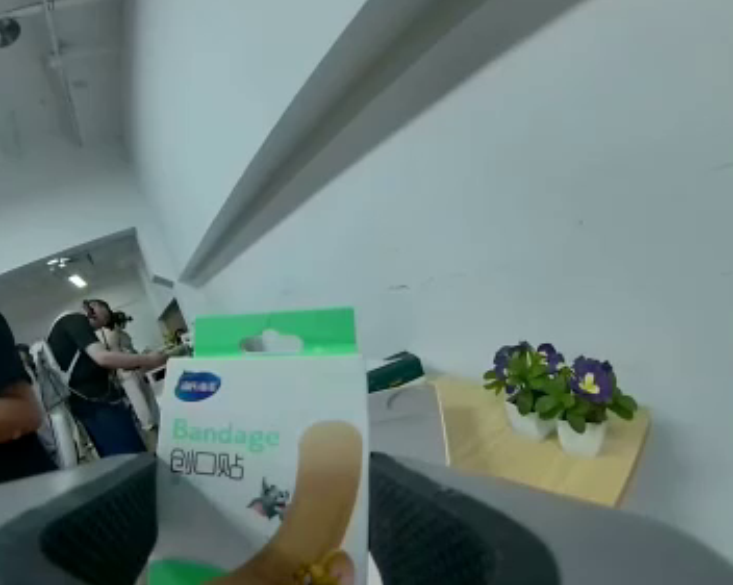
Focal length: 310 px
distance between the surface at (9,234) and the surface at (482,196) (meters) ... 3.11
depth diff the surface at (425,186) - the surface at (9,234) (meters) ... -0.75
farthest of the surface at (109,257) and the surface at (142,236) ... surface at (109,257)
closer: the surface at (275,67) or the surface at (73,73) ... surface at (275,67)
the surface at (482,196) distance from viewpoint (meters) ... 0.60
